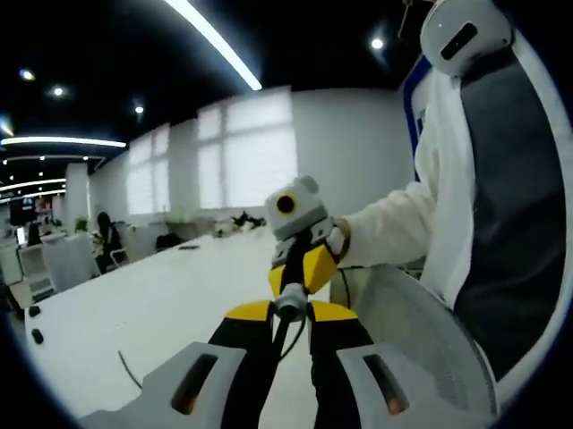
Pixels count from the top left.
How far back from the lens is the gland located at x=292, y=303, in cm? Digits only. 11
Verify: pixel x=131, y=183 has smaller depth from the camera than pixel x=267, y=116. No
I'd like to know which is nearer the camera: pixel x=232, y=294 or pixel x=237, y=107. pixel x=232, y=294
Please determine how far apart pixel x=131, y=183 and the gland located at x=292, y=303 are. Answer in cm. Digits only. 445
Depth to pixel x=197, y=278, please. Answer in cm. Digits only. 77
depth from camera for pixel x=237, y=315
Answer in cm. Digits only. 8
What's the distance between pixel x=197, y=278 and pixel x=237, y=107, in cm? Digits only. 258
